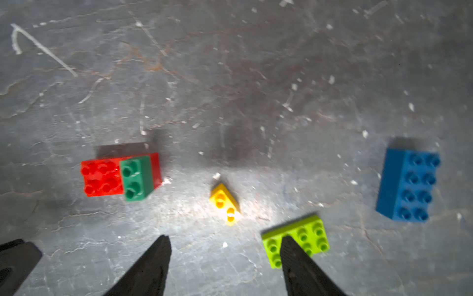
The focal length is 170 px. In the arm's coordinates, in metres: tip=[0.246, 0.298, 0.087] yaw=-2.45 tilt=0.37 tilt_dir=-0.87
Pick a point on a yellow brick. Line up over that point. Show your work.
Yellow brick: pixel (225, 203)
Where the gripper would land: (229, 200)
Error right in the picture ≈ -0.004 m
Error up in the picture ≈ -0.002 m
Picture right, in the arm's axes = (cos(yaw), sin(yaw)) = (cos(-2.45), sin(-2.45)) = (-0.770, -0.638)
Picture up, in the arm's axes = (-sin(yaw), cos(yaw)) = (0.638, -0.770)
Move = error right × picture right + error up × picture up = -0.004 × (-0.770, -0.638) + (-0.002) × (0.638, -0.770) = (0.002, 0.004) m
Goal = tip + move = (0.246, 0.298) + (0.002, 0.004) = (0.248, 0.302) m
Length of the move = √(0.002² + 0.004²) = 0.004 m
Lined up already (within 0.02 m)? 0.004 < 0.02, so yes
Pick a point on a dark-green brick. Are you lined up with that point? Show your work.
Dark-green brick: pixel (137, 178)
Where the gripper would land: (229, 200)
Error right in the picture ≈ -0.074 m
Error up in the picture ≈ 0.024 m
Picture right, in the arm's axes = (cos(yaw), sin(yaw)) = (cos(-2.45), sin(-2.45)) = (-0.770, -0.638)
Picture up, in the arm's axes = (-sin(yaw), cos(yaw)) = (0.638, -0.770)
Move = error right × picture right + error up × picture up = -0.074 × (-0.770, -0.638) + 0.024 × (0.638, -0.770) = (0.072, 0.029) m
Goal = tip + move = (0.246, 0.298) + (0.072, 0.029) = (0.318, 0.327) m
Length of the move = √(0.072² + 0.029²) = 0.078 m
Lined up (within 0.02 m)? 0.078 ≥ 0.02, so no
